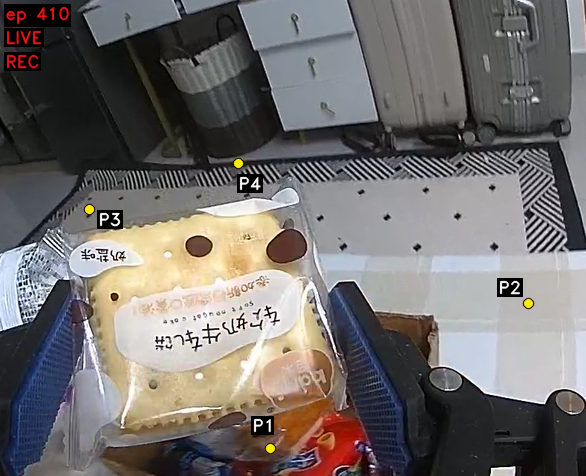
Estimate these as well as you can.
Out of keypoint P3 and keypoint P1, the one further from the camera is keypoint P3.
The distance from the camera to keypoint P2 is 0.41 m.
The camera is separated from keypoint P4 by 1.84 m.
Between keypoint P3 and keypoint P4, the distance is 0.72 m.
